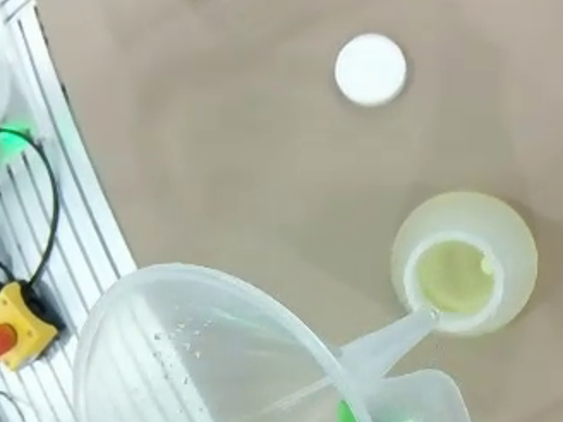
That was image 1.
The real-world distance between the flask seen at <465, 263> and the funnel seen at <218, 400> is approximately 31.4 centimetres.
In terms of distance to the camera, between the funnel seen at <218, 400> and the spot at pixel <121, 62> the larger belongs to the spot at pixel <121, 62>.
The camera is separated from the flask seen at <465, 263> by 43.9 centimetres.
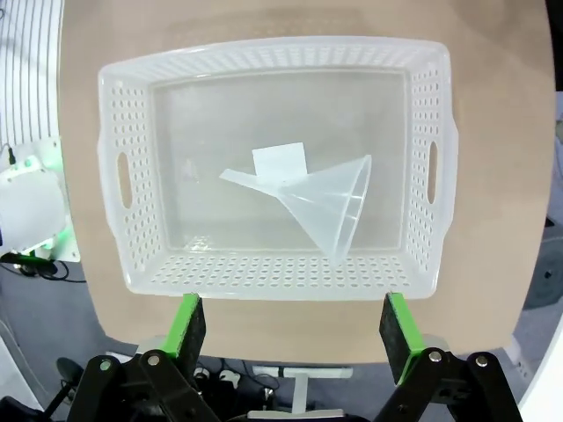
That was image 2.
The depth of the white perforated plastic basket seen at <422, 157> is 27.1 centimetres.
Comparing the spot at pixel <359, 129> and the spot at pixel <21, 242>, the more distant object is the spot at pixel <21, 242>.
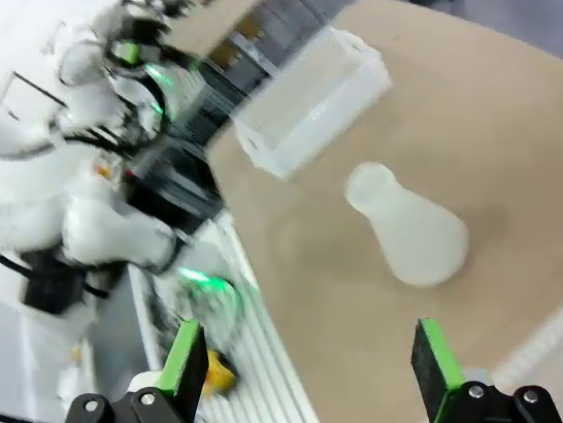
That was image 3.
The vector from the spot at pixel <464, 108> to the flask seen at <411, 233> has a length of 26.7 centimetres.
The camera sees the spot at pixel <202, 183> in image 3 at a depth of 235.7 centimetres.
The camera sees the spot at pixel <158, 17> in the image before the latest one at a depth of 27.4 centimetres.
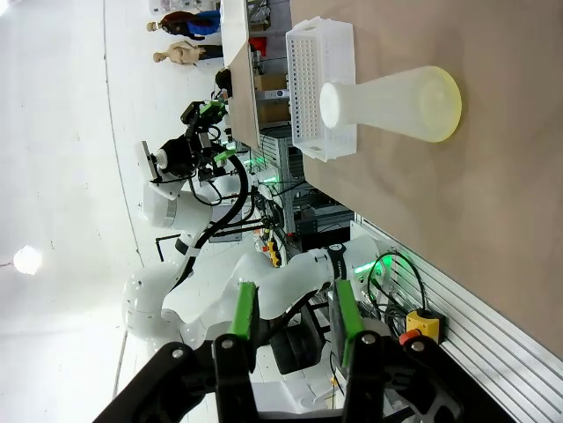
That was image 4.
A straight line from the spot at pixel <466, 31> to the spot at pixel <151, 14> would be 421.0 centimetres long.
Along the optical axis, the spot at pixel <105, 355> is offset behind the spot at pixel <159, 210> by 237.4 centimetres.
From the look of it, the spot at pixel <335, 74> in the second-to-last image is 74.7 centimetres from the camera.
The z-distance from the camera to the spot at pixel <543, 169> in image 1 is 42.2 centimetres.
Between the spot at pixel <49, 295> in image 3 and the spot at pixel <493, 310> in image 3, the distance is 296.8 centimetres.
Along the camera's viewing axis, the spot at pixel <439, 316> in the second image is 34.8 centimetres out.
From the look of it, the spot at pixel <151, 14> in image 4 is 323.6 centimetres from the camera.
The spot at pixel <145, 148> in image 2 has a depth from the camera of 30.6 centimetres.
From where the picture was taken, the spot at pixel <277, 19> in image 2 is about 26.8 centimetres away.
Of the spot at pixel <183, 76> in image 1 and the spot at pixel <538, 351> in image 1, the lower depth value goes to the spot at pixel <538, 351> in image 1.
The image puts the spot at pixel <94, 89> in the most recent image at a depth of 329.2 centimetres.
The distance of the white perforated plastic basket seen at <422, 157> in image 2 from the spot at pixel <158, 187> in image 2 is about 27.2 centimetres.
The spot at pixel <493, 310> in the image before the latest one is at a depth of 35.4 centimetres.
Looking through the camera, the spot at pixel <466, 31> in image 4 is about 29.5 centimetres away.
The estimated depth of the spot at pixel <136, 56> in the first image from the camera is 53.1 centimetres.
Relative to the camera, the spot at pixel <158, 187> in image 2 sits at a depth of 32.9 centimetres.
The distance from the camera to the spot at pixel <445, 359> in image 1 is 44.0 centimetres.
